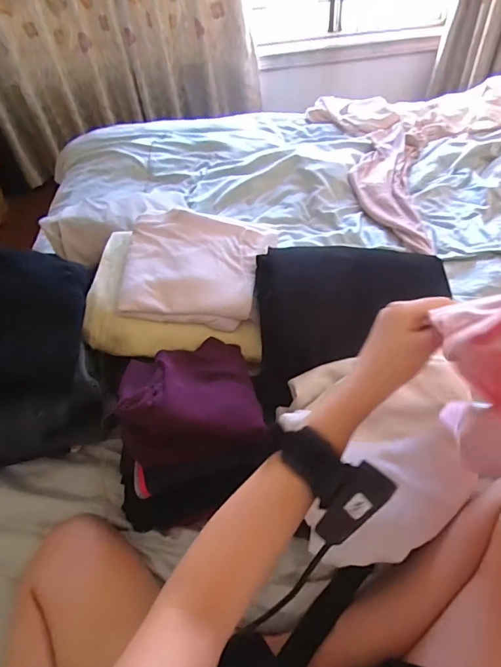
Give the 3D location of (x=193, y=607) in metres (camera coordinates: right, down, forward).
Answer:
(-0.038, 0.184, 0.287)

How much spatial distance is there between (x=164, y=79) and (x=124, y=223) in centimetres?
137.9

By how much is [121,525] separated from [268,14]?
1.976 meters

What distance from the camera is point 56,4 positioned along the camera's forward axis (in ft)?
5.315

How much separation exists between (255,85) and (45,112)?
91.9cm

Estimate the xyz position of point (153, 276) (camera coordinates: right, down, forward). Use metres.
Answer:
(-0.138, -0.081, 0.610)

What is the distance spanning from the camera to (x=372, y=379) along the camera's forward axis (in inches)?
14.07

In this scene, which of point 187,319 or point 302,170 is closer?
point 187,319

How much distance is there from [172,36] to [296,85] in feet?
1.975

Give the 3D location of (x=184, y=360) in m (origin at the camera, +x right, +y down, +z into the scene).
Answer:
(-0.086, 0.035, 0.559)

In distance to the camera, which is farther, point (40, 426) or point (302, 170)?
point (302, 170)

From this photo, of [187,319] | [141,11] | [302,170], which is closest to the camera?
[187,319]

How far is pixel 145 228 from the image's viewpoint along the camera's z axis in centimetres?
65.0

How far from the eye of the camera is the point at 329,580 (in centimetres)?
53.9

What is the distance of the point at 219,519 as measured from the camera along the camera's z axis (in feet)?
1.077

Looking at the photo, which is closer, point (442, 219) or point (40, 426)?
point (40, 426)

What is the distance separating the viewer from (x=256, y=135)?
1221 millimetres

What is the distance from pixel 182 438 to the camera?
0.511 metres

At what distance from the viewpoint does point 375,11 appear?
1905 mm

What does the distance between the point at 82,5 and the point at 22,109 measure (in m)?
0.481

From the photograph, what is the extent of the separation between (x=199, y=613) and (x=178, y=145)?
3.803 feet

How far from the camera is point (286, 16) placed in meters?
1.809

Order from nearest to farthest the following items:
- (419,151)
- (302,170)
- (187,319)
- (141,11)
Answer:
(187,319) → (302,170) → (419,151) → (141,11)
